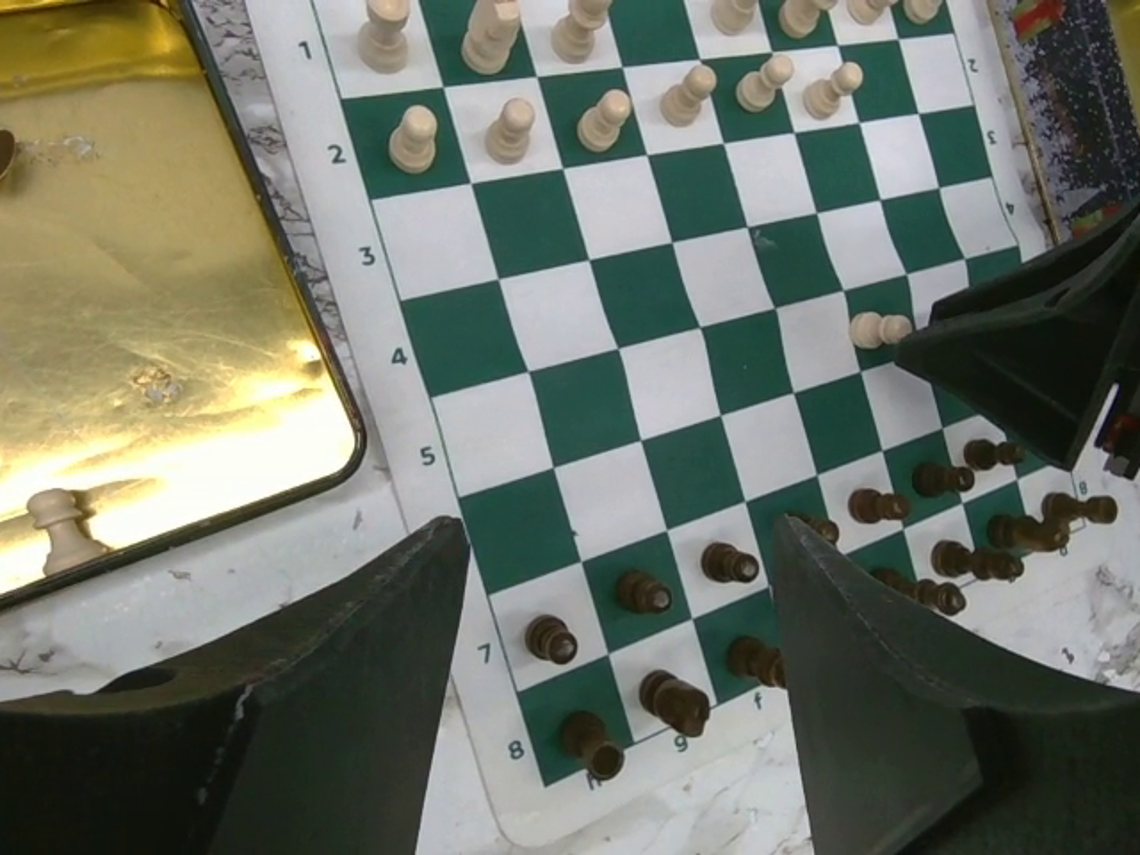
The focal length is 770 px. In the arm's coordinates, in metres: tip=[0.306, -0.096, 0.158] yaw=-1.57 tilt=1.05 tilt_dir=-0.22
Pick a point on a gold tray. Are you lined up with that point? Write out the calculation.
Gold tray: pixel (114, 373)
Where the gripper would land, going straight down: (487, 536)
Error right in the picture ≈ -0.118 m
Error up in the picture ≈ 0.051 m
Picture right, in the arm's axes = (cos(yaw), sin(yaw)) = (cos(-1.57), sin(-1.57)) = (0.001, -1.000)
Picture up, in the arm's axes = (-sin(yaw), cos(yaw)) = (1.000, 0.001)
Move = error right × picture right + error up × picture up = -0.118 × (0.001, -1.000) + 0.051 × (1.000, 0.001) = (0.051, 0.118) m
Goal = tip + move = (0.306, -0.096) + (0.051, 0.118) = (0.357, 0.022) m
Distance to move = √(0.051² + 0.118²) = 0.129 m
Lined up (within 0.02 m)? 0.129 ≥ 0.02, so no
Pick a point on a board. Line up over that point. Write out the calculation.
Board: pixel (633, 401)
Where the gripper would land, going straight down: (487, 536)
Error right in the picture ≈ 0.055 m
Error up in the picture ≈ 0.053 m
Picture right, in the arm's axes = (cos(yaw), sin(yaw)) = (cos(-1.57), sin(-1.57)) = (0.001, -1.000)
Picture up, in the arm's axes = (-sin(yaw), cos(yaw)) = (1.000, 0.001)
Move = error right × picture right + error up × picture up = 0.055 × (0.001, -1.000) + 0.053 × (1.000, 0.001) = (0.053, -0.055) m
Goal = tip + move = (0.306, -0.096) + (0.053, -0.055) = (0.359, -0.151) m
Distance to move = √(0.053² + (-0.055)²) = 0.076 m
Lined up already (within 0.02 m)? 0.076 ≥ 0.02, so no
